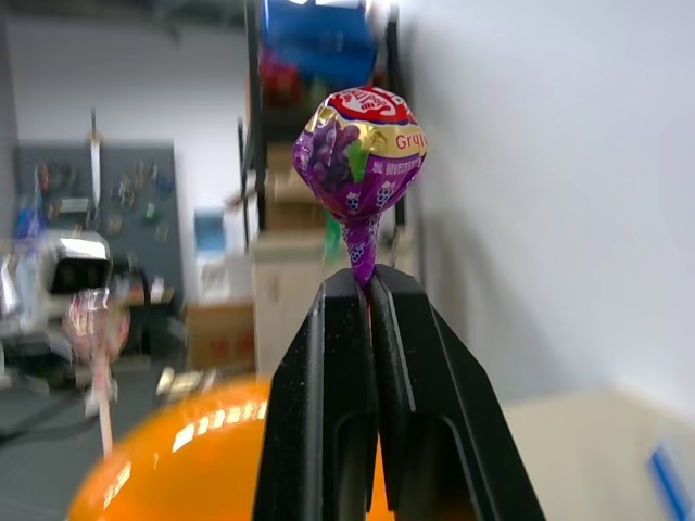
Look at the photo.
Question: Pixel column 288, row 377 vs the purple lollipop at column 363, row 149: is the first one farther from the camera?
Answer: No

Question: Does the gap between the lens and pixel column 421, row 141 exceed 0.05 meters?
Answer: Yes

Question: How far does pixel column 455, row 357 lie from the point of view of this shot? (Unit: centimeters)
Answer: Looking through the camera, pixel column 455, row 357 is about 6.6 centimeters away.

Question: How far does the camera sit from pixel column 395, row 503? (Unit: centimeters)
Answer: Looking through the camera, pixel column 395, row 503 is about 6.7 centimeters away.

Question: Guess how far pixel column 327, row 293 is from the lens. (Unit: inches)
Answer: The range from the camera to pixel column 327, row 293 is 3.2 inches.

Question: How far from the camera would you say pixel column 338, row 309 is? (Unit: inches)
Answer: From the viewpoint of this photo, pixel column 338, row 309 is 2.9 inches away.

